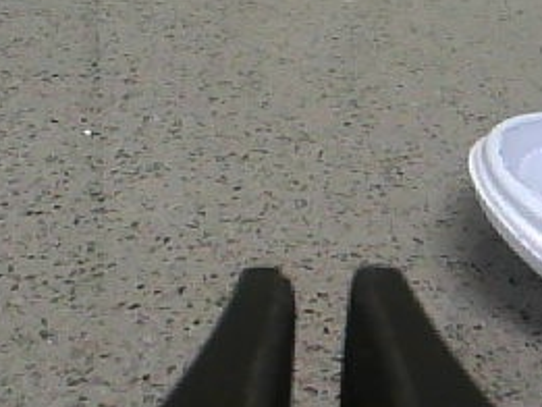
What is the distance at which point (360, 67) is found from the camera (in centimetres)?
38.9

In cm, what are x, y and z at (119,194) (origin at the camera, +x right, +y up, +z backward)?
(-4.4, 0.3, -30.2)

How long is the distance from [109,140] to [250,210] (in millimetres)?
58

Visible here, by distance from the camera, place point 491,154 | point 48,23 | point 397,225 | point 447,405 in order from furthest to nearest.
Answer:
point 48,23 > point 397,225 > point 491,154 > point 447,405

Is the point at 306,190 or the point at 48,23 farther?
the point at 48,23

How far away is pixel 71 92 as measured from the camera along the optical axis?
356 millimetres

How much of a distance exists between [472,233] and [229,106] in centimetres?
10.1

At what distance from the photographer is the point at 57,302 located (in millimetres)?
261

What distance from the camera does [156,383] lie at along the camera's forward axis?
23.9 cm

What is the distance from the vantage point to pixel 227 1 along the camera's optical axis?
440 mm

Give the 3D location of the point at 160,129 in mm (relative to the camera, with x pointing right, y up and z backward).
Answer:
(-36, 24, -337)

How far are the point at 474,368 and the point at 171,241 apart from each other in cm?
8.8

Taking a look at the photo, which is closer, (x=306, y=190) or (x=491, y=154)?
(x=491, y=154)

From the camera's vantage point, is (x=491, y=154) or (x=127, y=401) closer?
(x=127, y=401)

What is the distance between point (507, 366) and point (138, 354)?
8.7 centimetres

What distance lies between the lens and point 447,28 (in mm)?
430

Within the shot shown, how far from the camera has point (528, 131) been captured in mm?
294

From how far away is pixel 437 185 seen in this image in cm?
31.8

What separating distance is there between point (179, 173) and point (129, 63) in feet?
0.27

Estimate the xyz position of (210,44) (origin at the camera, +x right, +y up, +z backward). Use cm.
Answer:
(-2.4, 6.2, -39.8)

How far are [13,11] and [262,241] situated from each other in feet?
0.60

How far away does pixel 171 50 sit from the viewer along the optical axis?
1.278 feet

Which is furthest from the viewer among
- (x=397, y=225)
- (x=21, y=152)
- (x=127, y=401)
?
(x=21, y=152)
